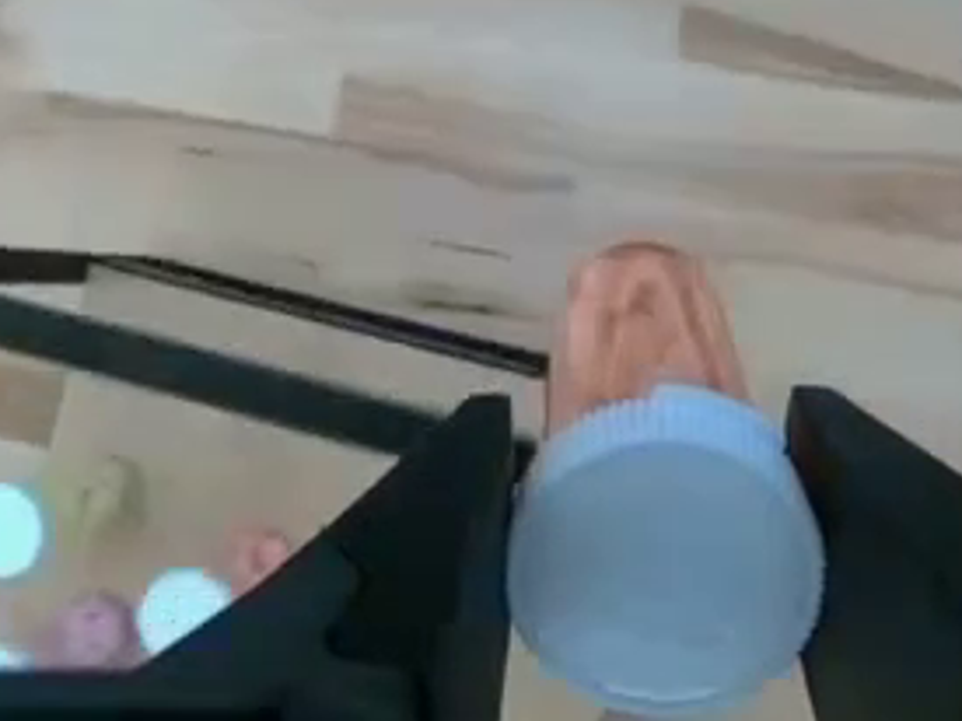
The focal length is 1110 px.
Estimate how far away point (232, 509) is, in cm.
37.4
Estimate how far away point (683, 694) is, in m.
0.094
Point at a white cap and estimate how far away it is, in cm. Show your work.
Pixel: (662, 530)
Endpoints: (664, 386), (664, 715)
Size in pixels = 715 - 386 = 329 px
Actual size ≈ 2.8 cm
Distance = focal length · actual size / size in pixels = 1110 · 2.8 / 329 = 9.4 cm
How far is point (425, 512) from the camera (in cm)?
7.7
